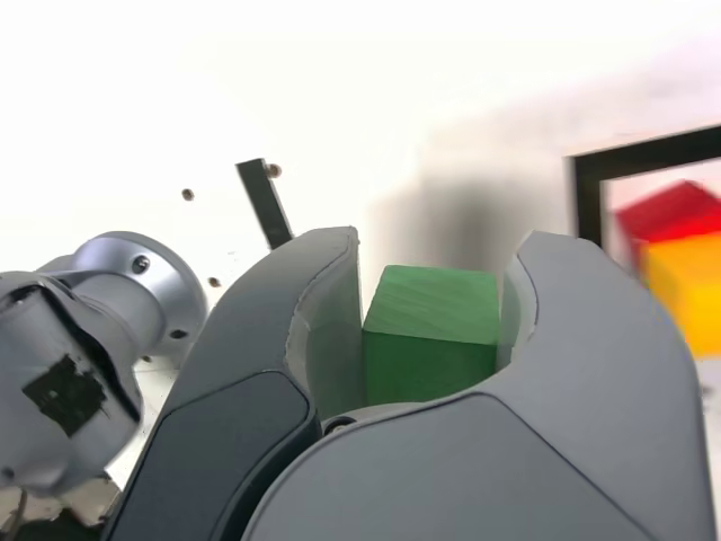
[request] Tell me how far it is between the strip at pixel (267, 203) and point (345, 82).
[reply] Best guess: 9.0 cm.
[request] How far would I have to move to get from point (623, 180) to point (488, 133) in a straight line?
[reply] I'd say 8.0 cm.
[request] Estimate the distance from the camera to the strip at pixel (267, 203).
[reply] That's 28.4 cm.
[request] What's the depth of point (204, 131) in this frame?
[reply] Point (204, 131) sits about 26.8 cm away.
[request] depth from camera for point (488, 133)
[reply] The camera is 24.2 cm from point (488, 133).
[request] distance from point (143, 339) to point (204, 131)?
[reply] Around 14.5 cm, point to point.
